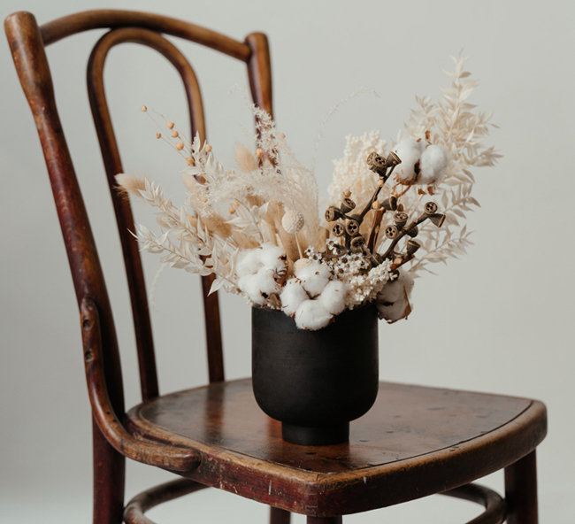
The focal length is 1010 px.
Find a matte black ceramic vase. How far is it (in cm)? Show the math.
Pixel: (315, 373)
Edges: (297, 443), (345, 311)
Size in the image = sqrt((345 - 297)**2 + (443 - 311)**2) = 140 px
Actual size ~ 12.5 cm
Depth = focal length * actual size / size in the image = 1010 * 12.5 / 140 = 90.2 cm
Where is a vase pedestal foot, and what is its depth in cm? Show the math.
Pixel: (315, 434)
Edges: (281, 435), (348, 434)
Size in the image = sqrt((348 - 281)**2 + (435 - 434)**2) = 67 px
Actual size ~ 6.1 cm
Depth = focal length * actual size / size in the image = 1010 * 6.1 / 67 = 92.0 cm
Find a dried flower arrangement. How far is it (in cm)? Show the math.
Pixel: (353, 231)
Edges: (146, 250), (494, 162)
Size in the image = sqrt((494 - 146)**2 + (250 - 162)**2) = 359 px
Actual size ~ 31.7 cm
Depth = focal length * actual size / size in the image = 1010 * 31.7 / 359 = 89.2 cm
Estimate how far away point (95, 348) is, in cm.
101.6
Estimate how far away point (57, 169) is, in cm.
103.9
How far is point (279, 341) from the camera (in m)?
0.901
